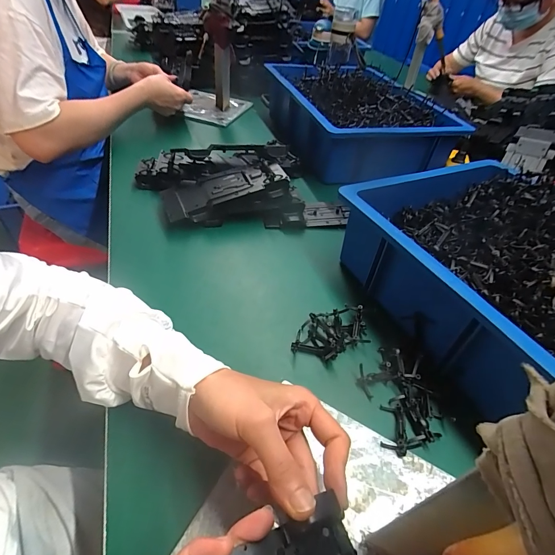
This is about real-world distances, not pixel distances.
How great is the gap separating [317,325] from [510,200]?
30.6 cm

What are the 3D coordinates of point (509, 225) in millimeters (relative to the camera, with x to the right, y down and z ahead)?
(298, -67, 433)

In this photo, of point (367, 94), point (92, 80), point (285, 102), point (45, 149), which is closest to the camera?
point (45, 149)

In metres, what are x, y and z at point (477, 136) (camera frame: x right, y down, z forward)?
(0.440, -0.311, 0.740)

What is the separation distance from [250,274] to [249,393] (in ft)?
0.798

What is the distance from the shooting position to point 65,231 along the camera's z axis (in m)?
0.842

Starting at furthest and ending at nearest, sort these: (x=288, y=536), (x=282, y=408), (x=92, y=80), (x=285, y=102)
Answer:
(x=285, y=102)
(x=92, y=80)
(x=282, y=408)
(x=288, y=536)

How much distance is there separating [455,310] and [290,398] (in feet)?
0.605

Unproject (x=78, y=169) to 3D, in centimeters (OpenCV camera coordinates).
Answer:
(-45.6, -24.7, 77.2)

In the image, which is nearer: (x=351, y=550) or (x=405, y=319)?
(x=351, y=550)

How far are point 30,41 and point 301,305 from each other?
0.630 metres

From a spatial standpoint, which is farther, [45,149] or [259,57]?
[259,57]

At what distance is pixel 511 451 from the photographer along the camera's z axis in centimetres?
11.5

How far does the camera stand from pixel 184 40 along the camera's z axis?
1.027 m

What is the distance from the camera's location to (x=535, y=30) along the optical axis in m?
1.187

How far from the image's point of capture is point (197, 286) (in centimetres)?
44.2

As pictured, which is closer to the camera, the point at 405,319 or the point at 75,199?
the point at 405,319

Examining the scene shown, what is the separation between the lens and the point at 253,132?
838mm

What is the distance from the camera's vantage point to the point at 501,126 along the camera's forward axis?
2.487 ft

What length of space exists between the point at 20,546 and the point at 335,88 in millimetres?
973

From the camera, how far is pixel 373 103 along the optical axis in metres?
0.760

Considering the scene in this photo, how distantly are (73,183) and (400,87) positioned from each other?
2.647 ft

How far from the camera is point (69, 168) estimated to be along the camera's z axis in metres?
0.764
